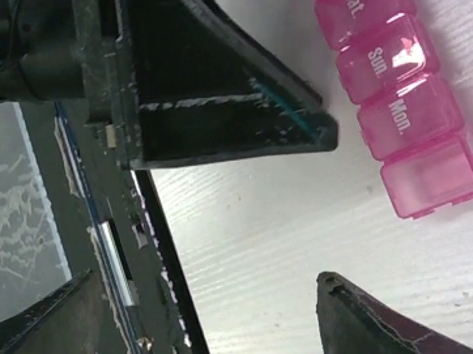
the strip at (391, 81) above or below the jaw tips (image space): Above.
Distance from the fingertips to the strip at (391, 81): 14 centimetres.
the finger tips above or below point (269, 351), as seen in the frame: Above.
